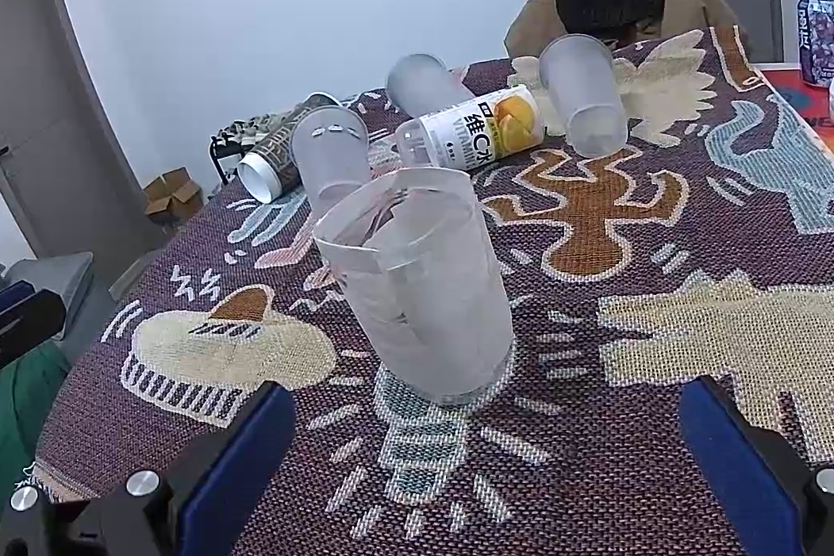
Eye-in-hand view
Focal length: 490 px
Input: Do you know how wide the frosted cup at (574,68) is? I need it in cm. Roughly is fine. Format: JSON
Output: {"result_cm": 6}
